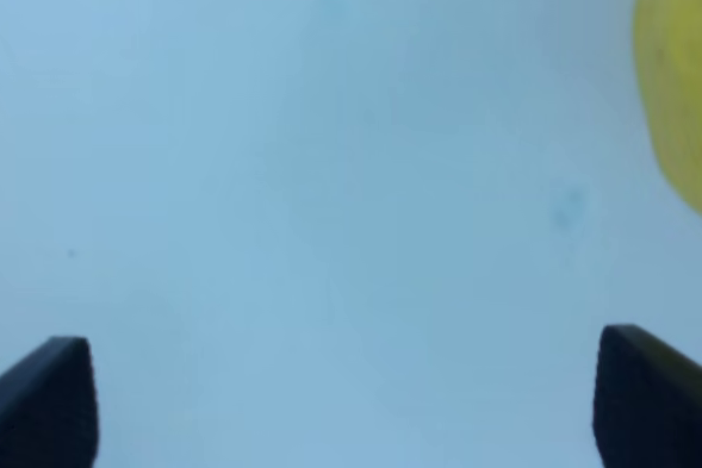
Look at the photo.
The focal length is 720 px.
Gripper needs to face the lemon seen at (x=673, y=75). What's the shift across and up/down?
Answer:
Right by 3.8 inches, up by 1.0 inches
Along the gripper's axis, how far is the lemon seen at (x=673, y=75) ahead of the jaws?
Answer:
4.0 inches
